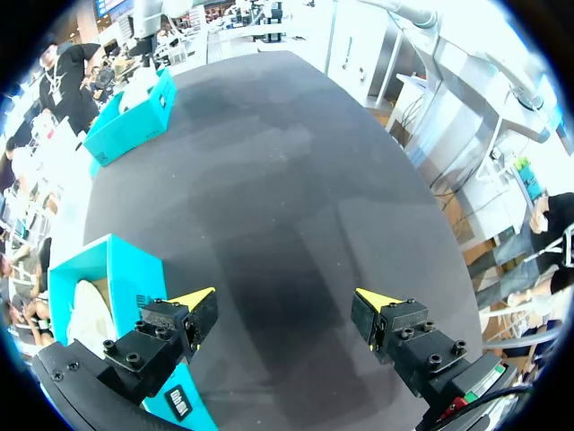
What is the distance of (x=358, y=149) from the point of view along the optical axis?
16.87 inches

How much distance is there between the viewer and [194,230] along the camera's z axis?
33.5cm

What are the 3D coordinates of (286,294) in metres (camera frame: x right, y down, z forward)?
(0.002, 0.120, 0.292)

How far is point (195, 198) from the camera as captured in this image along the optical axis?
1.194 feet

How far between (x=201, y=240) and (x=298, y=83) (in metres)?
0.633

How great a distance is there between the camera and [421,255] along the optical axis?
0.317 metres

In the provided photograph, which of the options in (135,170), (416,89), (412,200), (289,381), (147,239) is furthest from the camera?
(416,89)

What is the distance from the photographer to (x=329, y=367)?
0.237 m

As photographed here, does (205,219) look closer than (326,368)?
No

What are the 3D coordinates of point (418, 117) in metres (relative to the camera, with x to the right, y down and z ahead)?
(0.631, -0.487, 0.639)

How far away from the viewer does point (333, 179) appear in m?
0.387

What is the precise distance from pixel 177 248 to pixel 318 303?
276mm

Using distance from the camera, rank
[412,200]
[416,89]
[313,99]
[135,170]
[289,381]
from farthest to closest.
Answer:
[416,89] > [313,99] > [135,170] > [412,200] > [289,381]

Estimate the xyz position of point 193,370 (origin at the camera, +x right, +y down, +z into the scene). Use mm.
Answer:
(-162, 264, 224)

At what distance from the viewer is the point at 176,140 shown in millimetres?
444

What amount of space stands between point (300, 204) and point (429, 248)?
29.9 cm

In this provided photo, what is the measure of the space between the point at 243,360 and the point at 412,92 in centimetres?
146.0

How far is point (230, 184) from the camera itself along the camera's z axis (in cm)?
37.8

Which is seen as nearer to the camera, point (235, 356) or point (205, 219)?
point (235, 356)

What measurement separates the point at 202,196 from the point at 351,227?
11.95 inches

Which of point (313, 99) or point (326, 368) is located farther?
point (313, 99)

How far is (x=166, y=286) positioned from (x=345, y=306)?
322mm

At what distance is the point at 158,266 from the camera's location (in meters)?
0.287
